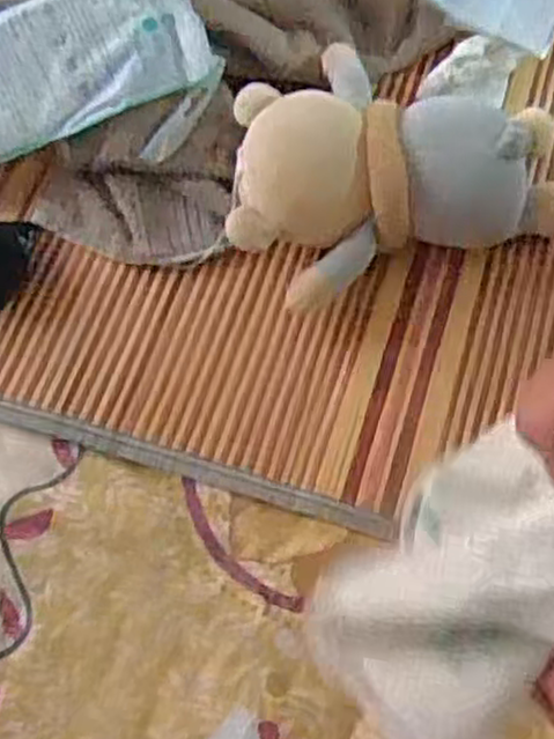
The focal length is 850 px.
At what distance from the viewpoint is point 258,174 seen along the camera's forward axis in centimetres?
63.7

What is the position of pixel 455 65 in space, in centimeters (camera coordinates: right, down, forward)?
(15.8, -27.1, 73.1)

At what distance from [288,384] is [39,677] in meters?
0.27

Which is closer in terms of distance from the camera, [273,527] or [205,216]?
[273,527]

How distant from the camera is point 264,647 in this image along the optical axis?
608mm

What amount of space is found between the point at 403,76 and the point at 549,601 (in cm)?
54.8

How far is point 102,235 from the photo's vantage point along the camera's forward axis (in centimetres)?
70.1

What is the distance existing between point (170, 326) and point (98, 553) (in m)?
0.18

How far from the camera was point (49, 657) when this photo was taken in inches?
24.36

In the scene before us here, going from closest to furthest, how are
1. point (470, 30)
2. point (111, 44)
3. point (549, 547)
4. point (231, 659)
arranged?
point (549, 547) → point (231, 659) → point (111, 44) → point (470, 30)

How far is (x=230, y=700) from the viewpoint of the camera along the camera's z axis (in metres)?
0.60

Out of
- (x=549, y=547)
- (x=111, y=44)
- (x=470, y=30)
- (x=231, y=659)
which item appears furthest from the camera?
(x=470, y=30)

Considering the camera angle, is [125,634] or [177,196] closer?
[125,634]

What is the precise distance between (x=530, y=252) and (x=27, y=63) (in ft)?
1.42

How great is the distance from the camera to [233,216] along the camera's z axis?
0.65 m

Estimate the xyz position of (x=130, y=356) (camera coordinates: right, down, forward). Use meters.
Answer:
(-0.115, -0.011, 0.679)

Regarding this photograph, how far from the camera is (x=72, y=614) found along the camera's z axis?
625 mm

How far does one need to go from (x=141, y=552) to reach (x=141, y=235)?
0.25 meters

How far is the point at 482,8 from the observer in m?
0.74

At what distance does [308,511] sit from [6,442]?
0.23m

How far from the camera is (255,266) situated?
69.2 centimetres

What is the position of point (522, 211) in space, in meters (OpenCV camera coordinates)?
(0.198, -0.128, 0.669)

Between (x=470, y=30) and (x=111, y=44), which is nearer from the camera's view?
(x=111, y=44)
